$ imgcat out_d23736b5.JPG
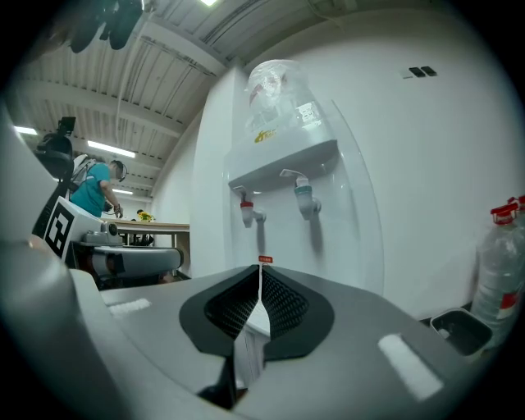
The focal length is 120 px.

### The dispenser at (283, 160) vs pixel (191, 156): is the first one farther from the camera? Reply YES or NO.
NO

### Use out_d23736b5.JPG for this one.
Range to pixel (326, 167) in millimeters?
191

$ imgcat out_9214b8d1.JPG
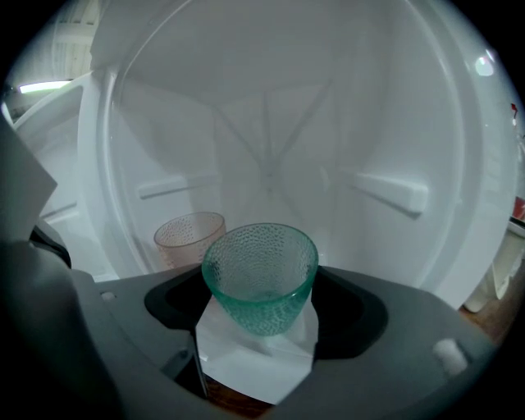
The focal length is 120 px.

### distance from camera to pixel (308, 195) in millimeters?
177

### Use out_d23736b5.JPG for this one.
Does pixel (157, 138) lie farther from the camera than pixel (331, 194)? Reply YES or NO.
YES

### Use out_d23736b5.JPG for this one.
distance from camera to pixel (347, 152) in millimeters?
151

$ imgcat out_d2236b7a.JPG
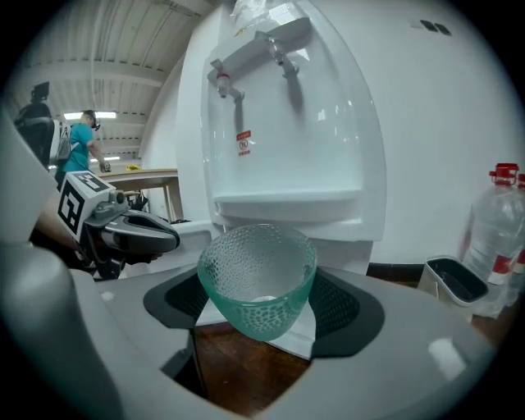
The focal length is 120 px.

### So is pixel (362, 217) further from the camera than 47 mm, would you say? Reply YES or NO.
YES

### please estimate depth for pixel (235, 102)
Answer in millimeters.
205

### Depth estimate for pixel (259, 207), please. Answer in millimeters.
165

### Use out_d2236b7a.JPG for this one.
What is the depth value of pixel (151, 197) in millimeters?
2715

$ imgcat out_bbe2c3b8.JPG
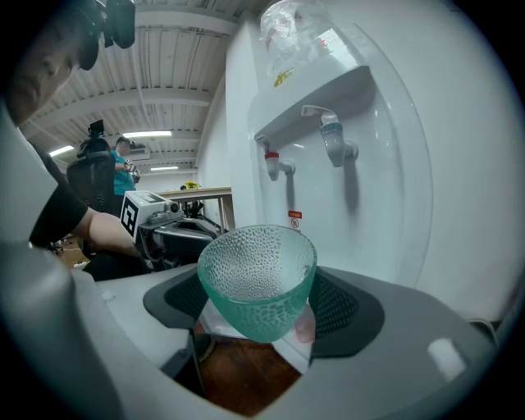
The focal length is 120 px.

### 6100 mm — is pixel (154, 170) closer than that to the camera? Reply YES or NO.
YES

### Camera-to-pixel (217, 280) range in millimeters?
79

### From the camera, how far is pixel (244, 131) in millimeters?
689

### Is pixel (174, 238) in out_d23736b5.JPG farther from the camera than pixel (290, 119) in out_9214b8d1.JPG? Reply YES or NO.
YES

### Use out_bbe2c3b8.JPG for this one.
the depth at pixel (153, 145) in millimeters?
3239

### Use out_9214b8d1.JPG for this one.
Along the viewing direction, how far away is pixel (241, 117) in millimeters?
173

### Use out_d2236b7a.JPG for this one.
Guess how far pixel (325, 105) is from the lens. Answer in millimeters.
124

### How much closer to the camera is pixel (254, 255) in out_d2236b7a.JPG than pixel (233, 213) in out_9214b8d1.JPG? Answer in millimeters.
141

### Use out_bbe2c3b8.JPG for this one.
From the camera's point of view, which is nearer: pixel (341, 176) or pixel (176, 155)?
pixel (341, 176)

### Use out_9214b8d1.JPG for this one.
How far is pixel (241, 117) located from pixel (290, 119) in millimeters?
79

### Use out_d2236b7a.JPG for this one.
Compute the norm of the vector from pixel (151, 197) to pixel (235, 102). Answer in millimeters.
3843

